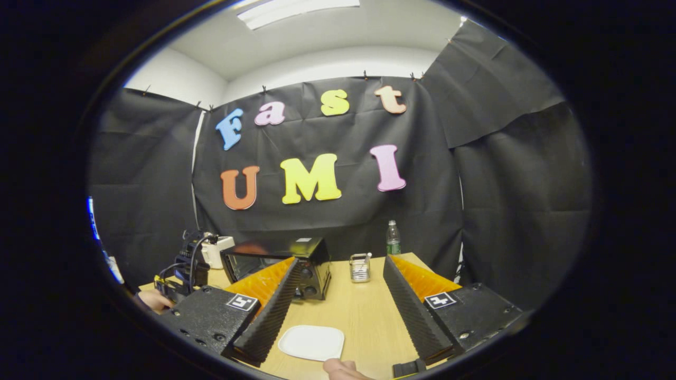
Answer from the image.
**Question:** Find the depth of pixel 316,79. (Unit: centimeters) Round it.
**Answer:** Depth: 110 centimeters.

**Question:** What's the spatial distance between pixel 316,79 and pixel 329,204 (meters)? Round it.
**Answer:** Roughly 1.17 meters in a straight line.

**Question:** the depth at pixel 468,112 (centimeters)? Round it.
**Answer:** Depth: 62 centimeters.

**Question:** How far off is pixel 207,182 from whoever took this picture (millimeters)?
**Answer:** 985 millimeters, roughly.

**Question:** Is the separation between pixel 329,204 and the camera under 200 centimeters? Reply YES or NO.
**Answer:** YES

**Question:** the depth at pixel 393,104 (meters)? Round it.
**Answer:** Looks like 0.99 meters.

